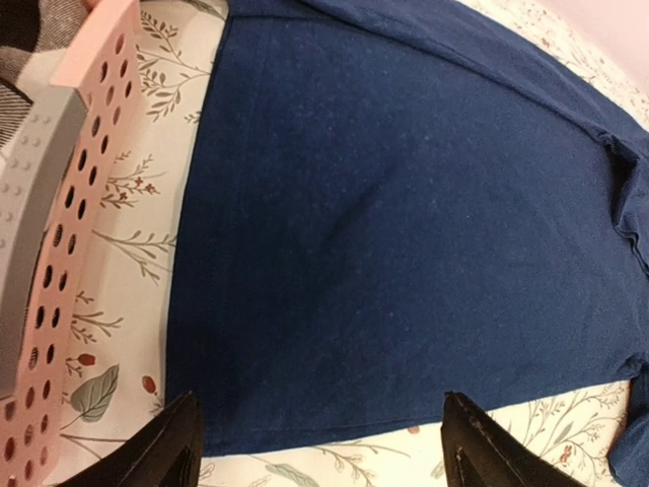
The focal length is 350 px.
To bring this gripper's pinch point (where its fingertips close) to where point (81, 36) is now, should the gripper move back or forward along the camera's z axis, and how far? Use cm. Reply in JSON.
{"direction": "back", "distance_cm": 2.2}

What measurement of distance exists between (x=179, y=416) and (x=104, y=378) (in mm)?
75

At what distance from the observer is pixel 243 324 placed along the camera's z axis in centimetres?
14.6

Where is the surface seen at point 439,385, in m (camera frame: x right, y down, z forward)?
(0.063, 0.077, 0.165)

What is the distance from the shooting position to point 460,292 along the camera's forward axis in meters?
0.18

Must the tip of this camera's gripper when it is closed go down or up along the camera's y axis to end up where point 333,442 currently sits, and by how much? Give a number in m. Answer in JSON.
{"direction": "down", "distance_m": 0.046}

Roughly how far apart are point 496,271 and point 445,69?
5.72 inches

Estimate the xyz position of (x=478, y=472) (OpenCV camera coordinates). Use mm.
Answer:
(43, 64, 73)

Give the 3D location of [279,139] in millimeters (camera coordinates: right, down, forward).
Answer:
(-21, -50, 170)

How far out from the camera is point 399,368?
0.528 ft

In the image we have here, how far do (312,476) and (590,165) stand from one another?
342 mm

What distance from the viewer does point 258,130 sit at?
0.17 metres

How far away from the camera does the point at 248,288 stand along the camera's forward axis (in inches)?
5.91

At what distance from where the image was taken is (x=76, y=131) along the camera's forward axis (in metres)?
0.08

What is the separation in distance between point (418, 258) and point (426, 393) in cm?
7.2

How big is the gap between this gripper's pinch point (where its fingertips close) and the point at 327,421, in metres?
0.06

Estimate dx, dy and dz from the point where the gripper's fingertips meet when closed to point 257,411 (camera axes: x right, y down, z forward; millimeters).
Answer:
(-29, 24, 45)

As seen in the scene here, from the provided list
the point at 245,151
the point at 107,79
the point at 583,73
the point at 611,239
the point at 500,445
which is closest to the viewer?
the point at 500,445

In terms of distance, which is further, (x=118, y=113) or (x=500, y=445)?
(x=118, y=113)

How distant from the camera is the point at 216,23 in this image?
177 mm

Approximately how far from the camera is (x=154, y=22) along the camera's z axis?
166 mm

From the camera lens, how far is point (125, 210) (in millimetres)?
142

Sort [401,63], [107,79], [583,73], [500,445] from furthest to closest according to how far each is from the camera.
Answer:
[583,73], [401,63], [107,79], [500,445]

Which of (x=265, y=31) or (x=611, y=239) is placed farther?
(x=611, y=239)

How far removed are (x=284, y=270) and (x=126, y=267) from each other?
0.07 meters

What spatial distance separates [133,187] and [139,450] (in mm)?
121

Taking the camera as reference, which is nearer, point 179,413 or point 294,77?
point 179,413
